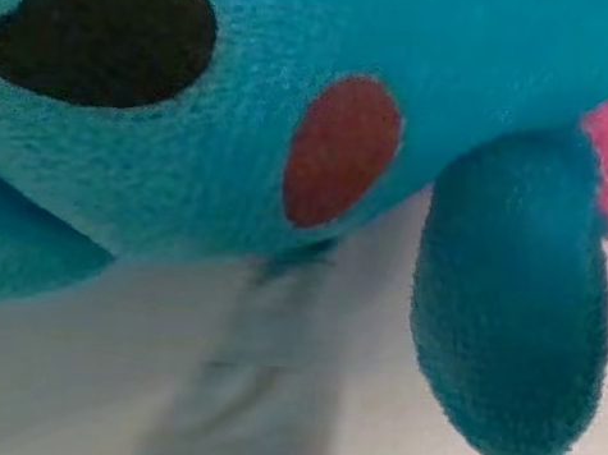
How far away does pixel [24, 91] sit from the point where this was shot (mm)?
87 millimeters

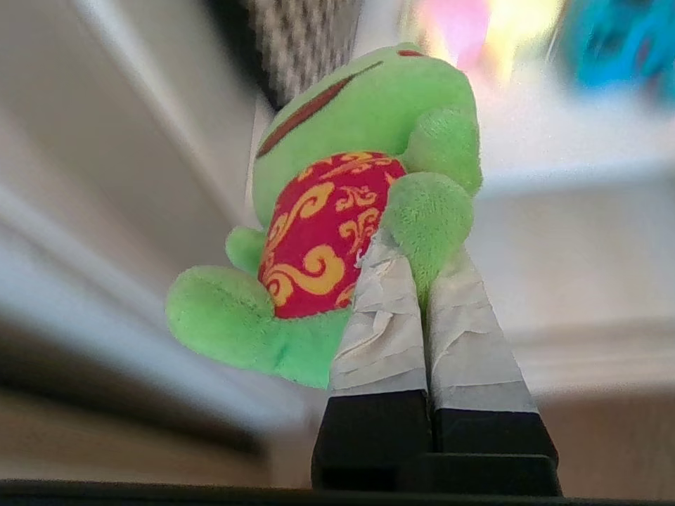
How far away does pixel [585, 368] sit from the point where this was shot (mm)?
723 millimeters

